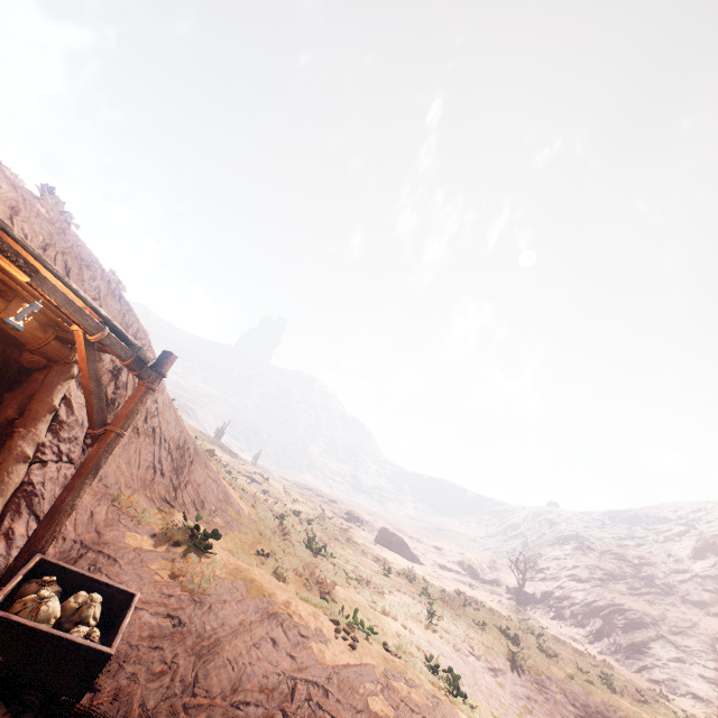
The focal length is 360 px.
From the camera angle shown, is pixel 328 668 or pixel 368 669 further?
pixel 368 669

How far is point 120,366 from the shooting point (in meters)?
9.39

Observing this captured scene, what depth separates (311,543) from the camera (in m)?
16.0

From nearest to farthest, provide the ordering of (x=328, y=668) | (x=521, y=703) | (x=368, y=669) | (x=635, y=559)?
(x=328, y=668) < (x=368, y=669) < (x=521, y=703) < (x=635, y=559)

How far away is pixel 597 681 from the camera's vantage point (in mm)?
19312

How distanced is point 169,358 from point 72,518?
11.6 ft

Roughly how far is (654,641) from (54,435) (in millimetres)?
52012

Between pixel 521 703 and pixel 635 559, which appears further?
pixel 635 559

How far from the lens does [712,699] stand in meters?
28.4

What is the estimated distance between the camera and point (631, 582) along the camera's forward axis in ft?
164

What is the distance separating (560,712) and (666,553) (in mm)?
63017

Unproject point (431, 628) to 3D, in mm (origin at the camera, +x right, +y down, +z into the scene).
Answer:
(2948, 10992, 14625)

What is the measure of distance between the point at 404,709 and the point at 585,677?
2064cm

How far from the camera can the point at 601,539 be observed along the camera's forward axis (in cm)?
6444

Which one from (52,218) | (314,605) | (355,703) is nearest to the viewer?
(355,703)

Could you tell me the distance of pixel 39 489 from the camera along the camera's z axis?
6230 mm

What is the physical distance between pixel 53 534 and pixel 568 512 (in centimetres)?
9446

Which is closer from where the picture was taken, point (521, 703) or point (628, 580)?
point (521, 703)

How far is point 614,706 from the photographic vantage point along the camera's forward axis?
15805mm

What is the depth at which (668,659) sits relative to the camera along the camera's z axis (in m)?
32.9

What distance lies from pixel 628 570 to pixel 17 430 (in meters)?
71.8

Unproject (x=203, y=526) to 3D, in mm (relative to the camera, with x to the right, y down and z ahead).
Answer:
(-4135, 4464, 9555)

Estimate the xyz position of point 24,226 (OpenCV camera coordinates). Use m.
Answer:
(-7.67, -3.04, 8.22)
